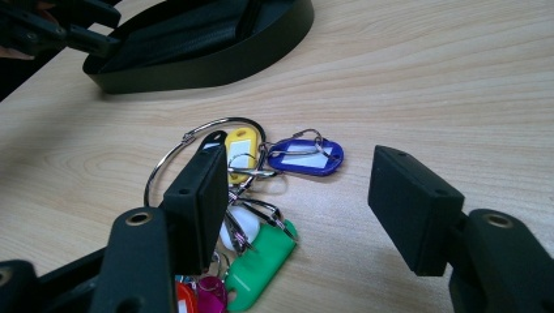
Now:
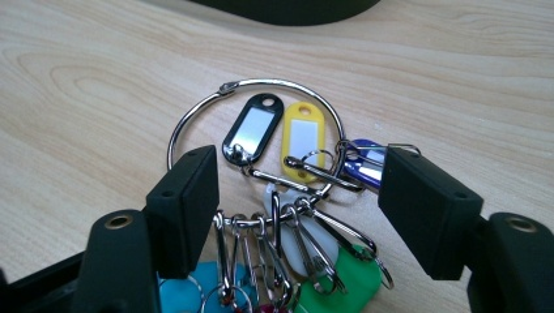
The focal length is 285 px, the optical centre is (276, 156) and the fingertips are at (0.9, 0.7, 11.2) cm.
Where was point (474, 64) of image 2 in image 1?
[377, 56]
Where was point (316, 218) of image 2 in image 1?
[243, 205]
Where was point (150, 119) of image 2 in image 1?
[140, 173]
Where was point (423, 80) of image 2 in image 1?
[335, 82]
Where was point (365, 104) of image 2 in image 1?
[288, 115]
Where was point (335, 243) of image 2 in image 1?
[257, 220]
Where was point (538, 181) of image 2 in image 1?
[436, 126]
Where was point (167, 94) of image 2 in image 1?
[153, 154]
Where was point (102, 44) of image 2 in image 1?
[115, 136]
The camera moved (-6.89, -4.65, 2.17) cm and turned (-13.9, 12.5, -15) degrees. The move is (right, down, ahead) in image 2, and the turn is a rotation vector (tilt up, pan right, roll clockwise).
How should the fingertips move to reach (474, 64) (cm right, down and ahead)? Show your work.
Same point in image 1: (377, 56)
Lens distortion: small
Without the rotation = (377, 56) rotated by (13.9, -12.5, 15) degrees = (351, 4)
Parallax in x = 351 − 474 = -123 px
Pixels from centre = 351 − 276 = 75 px
Depth = (focal length × move right − pixels from centre × move ahead) ÷ parallax = (285 × (-6.89) − 75 × 2.17) ÷ (-123) = (-1963.65 − 162.75) ÷ (-123) = -2126.4 ÷ (-123) = 17.3 cm
Right of the camera ≈ 12.2 cm
Down from the camera ≈ -5.6 cm
Offset = (right, down, depth) − fingertips = (12.2, -5.6, 17.3) − (0.9, 0.7, 11.2) = (11.3, -6.3, 6.1) cm
If I closed now, would that point be between the fingertips? no
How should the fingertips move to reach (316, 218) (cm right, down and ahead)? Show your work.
Same point in image 1: (243, 205)
Lens distortion: small
Without the rotation = (243, 205) rotated by (13.9, -12.5, 15) degrees = (175, 118)
Parallax in x = 175 − 316 = -141 px
Pixels from centre = 175 − 276 = -101 px
Depth = (focal length × move right − pixels from centre × move ahead) ÷ parallax = (285 × (-6.89) − (-101) × 2.17) ÷ (-141) = (-1963.65 − (-219.17)) ÷ (-141) = -1744.48 ÷ (-141) = 12.4 cm
Right of the camera = (x − centre x) × depth ÷ focal length = (316 − 276) × 12.4 ÷ 285 = 1.7 cm
Down from the camera = (y − centre y) × depth ÷ focal length = (218 − 156) × 12.4 ÷ 285 = 2.7 cm
Offset = (right, down, depth) − fingertips = (1.7, 2.7, 12.4) − (0.9, 0.7, 11.2) = (0.8, 2.0, 1.2) cm
If I closed now, would that point be between the fingertips? no
